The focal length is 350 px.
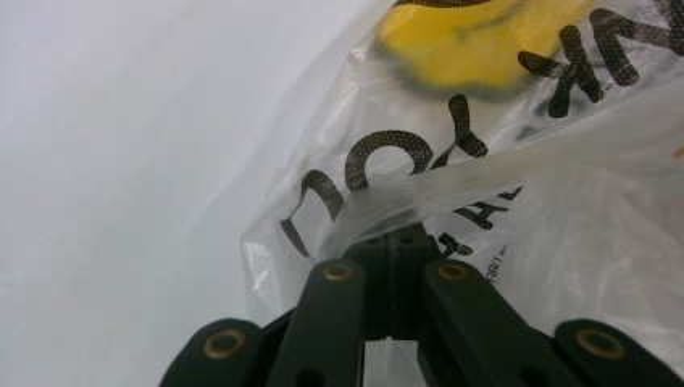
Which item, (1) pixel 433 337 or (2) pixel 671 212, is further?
(2) pixel 671 212

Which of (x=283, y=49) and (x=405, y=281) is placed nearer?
(x=405, y=281)

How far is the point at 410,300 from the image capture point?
7.8cm

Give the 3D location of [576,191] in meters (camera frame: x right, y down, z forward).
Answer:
(0.089, -0.001, 0.132)

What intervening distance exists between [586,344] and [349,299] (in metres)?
0.038

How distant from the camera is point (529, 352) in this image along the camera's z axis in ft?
0.165

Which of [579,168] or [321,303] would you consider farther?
[579,168]

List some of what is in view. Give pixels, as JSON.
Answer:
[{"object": "bag", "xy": [523, 242]}]

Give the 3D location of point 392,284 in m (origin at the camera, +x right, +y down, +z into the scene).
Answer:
(0.011, 0.020, 0.078)

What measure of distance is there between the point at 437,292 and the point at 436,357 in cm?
1.4

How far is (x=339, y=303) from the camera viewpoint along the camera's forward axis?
0.206 ft

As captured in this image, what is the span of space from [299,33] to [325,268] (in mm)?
98

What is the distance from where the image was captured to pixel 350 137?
0.381ft

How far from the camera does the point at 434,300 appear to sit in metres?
0.065

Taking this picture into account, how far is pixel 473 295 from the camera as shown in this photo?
64 mm

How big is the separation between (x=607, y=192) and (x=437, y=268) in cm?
10.0

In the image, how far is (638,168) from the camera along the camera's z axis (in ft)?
0.420

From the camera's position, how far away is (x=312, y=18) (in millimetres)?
131
